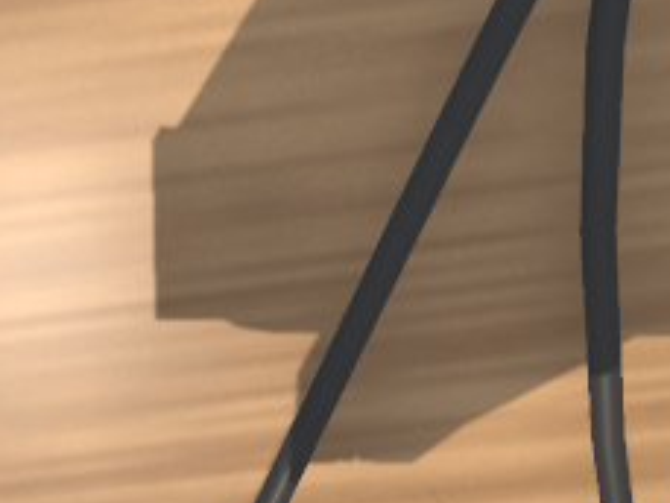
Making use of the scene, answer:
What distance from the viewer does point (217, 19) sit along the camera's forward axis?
133mm

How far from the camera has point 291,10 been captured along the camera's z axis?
0.439ft

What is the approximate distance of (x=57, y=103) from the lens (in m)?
0.134

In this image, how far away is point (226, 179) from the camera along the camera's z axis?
0.139 meters

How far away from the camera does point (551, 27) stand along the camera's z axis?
0.138 m

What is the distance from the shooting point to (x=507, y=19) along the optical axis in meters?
0.133
